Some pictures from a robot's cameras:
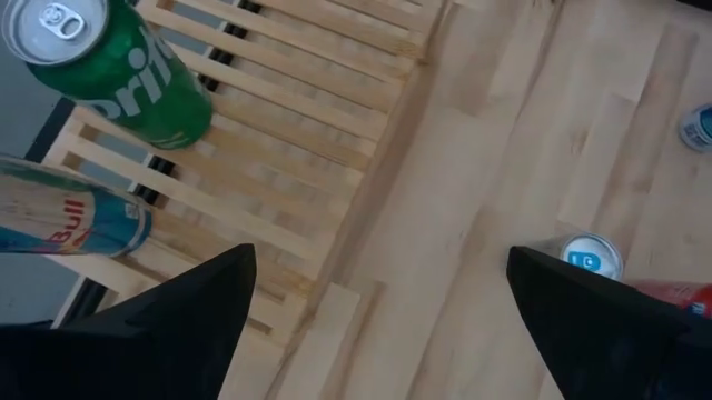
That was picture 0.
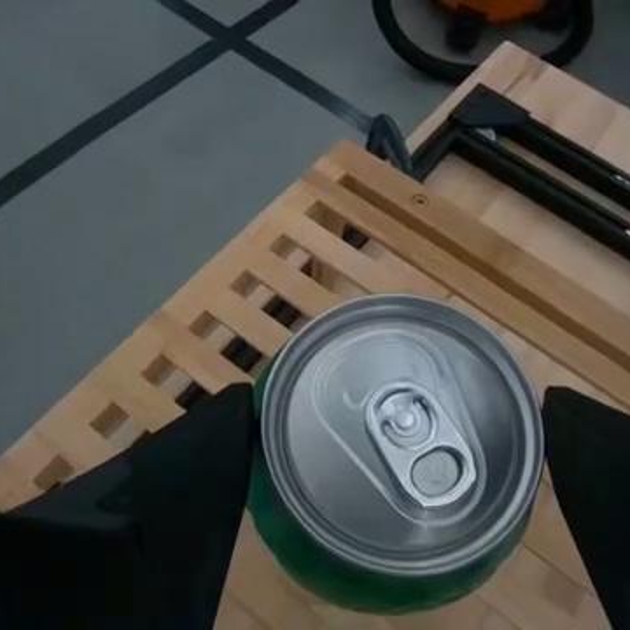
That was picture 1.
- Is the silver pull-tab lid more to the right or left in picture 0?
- left
